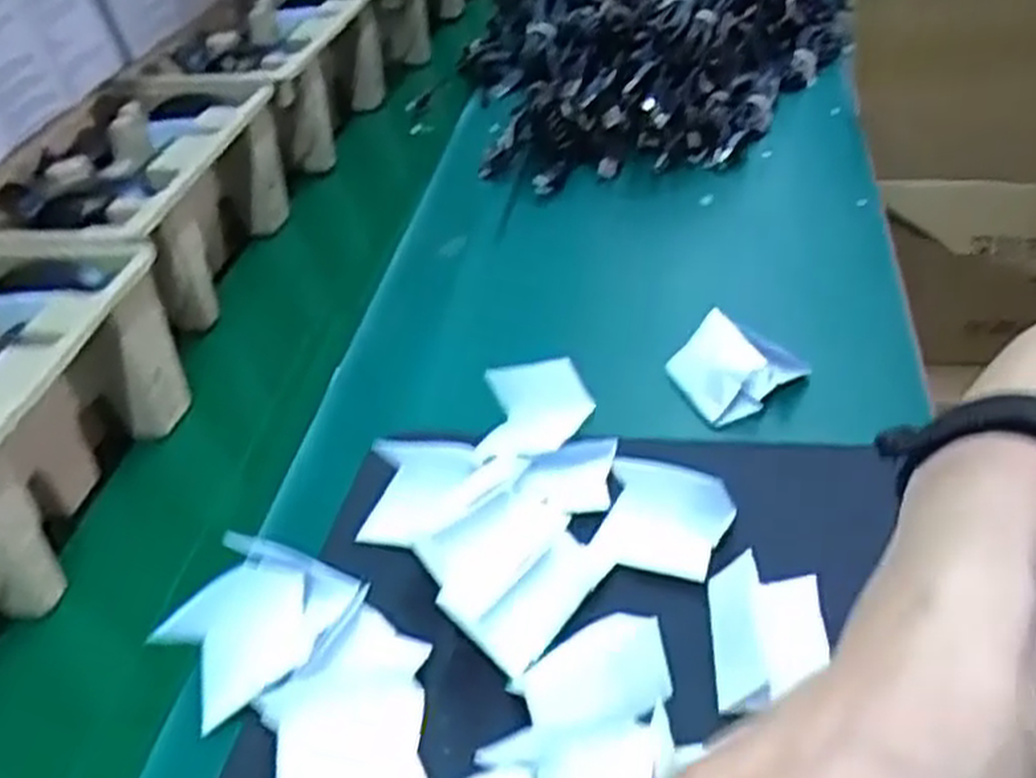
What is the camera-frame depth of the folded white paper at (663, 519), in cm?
45.4
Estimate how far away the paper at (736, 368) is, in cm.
54.7
